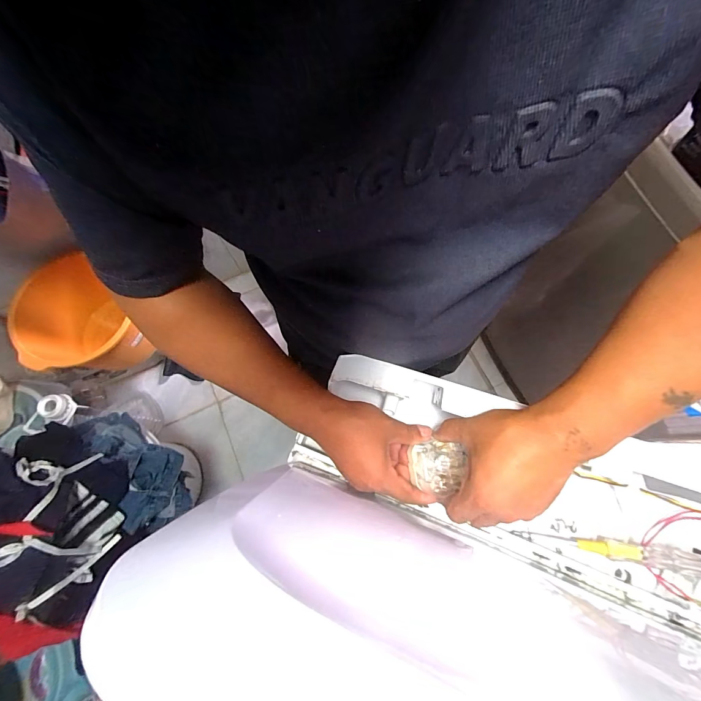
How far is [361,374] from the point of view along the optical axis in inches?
14.29

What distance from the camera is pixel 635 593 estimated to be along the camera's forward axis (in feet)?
1.222

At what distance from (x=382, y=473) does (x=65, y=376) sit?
110.6cm

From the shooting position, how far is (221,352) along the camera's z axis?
0.323m

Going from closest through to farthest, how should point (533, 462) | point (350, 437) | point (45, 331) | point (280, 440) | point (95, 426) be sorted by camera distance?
point (533, 462), point (350, 437), point (95, 426), point (45, 331), point (280, 440)

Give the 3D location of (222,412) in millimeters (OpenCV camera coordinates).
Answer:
(-465, 227, 1254)

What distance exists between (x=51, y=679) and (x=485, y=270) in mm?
1141

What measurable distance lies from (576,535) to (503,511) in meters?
0.215

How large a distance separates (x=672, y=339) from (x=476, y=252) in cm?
13.6

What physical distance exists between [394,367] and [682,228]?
0.512 metres

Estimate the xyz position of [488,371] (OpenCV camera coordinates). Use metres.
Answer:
(0.520, 0.080, 1.295)

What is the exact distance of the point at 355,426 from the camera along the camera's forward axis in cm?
34.9

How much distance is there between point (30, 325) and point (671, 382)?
1.203m

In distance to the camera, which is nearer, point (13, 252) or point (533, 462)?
point (533, 462)

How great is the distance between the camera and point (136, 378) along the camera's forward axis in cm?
119.1

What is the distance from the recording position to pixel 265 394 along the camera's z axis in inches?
13.45

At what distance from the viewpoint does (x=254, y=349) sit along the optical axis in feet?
1.099

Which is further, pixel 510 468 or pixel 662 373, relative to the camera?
pixel 510 468

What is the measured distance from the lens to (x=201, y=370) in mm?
329

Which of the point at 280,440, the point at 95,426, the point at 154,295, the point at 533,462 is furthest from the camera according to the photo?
the point at 280,440

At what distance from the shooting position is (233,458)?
1.190 meters

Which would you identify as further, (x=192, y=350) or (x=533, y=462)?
(x=192, y=350)

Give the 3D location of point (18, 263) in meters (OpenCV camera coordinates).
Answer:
(-0.826, -0.217, 0.857)
